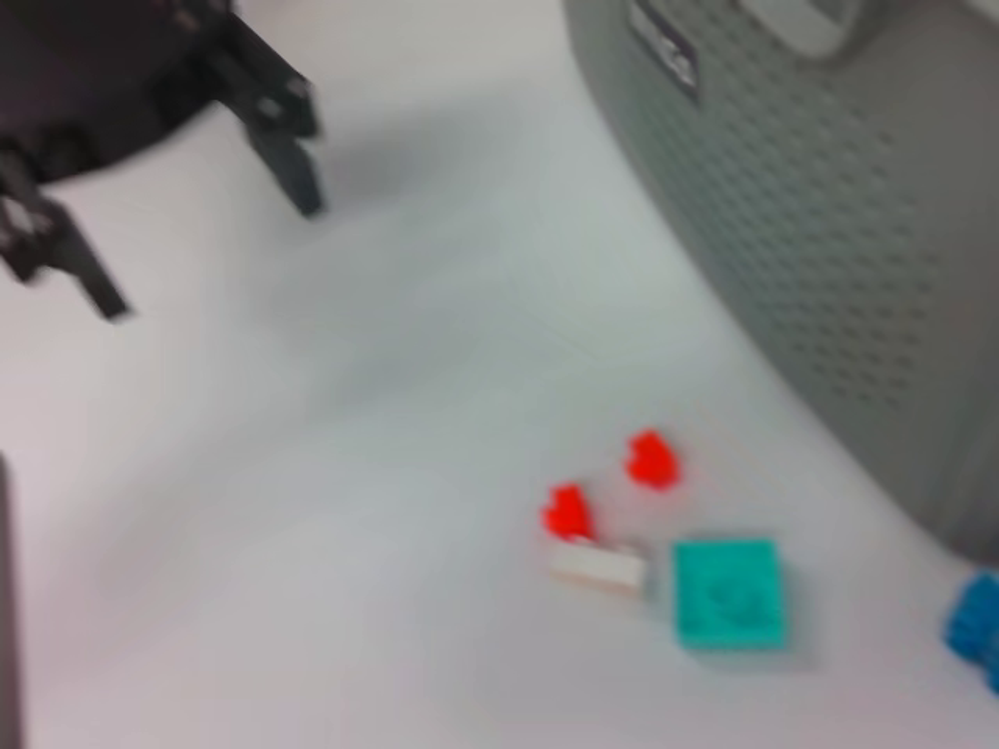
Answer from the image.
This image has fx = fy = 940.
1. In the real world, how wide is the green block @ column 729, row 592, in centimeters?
3.2 centimeters.
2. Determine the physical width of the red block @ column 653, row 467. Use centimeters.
1.7 centimeters.
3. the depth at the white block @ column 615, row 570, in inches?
12.5 inches.
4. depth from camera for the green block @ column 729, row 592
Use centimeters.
29.5 centimeters.
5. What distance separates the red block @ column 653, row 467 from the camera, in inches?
12.8 inches.
